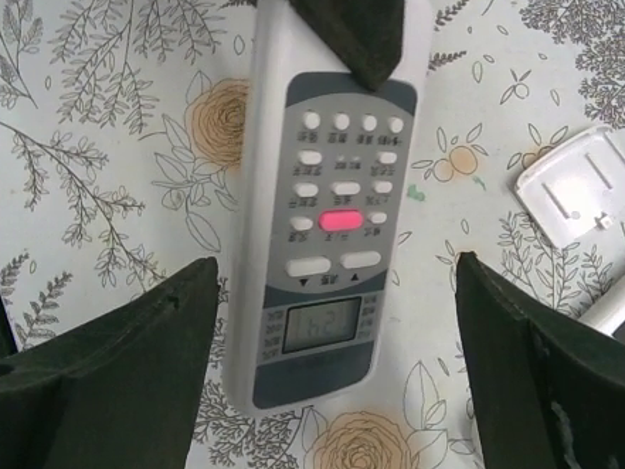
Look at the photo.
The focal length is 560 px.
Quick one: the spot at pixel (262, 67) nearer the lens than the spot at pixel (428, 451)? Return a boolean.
True
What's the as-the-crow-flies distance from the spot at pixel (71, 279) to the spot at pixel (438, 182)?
It's about 15.5 cm.
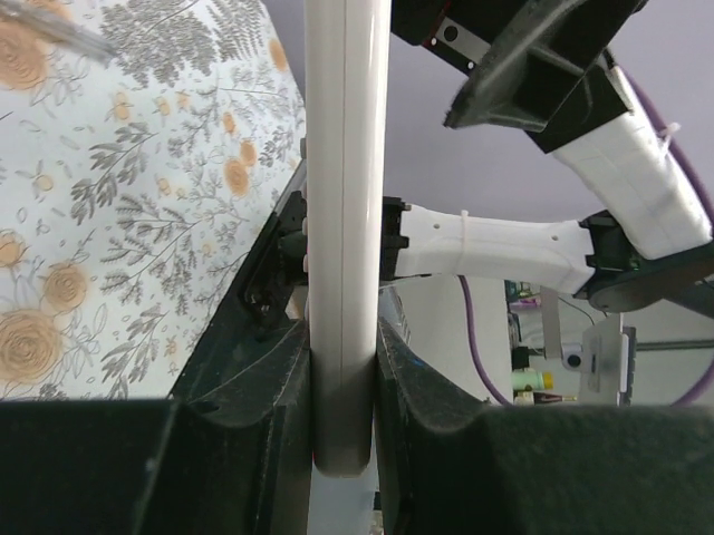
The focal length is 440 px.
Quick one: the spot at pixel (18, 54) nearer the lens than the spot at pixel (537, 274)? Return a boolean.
True
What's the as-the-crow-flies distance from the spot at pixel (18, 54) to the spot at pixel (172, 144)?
It's about 12.4 cm.
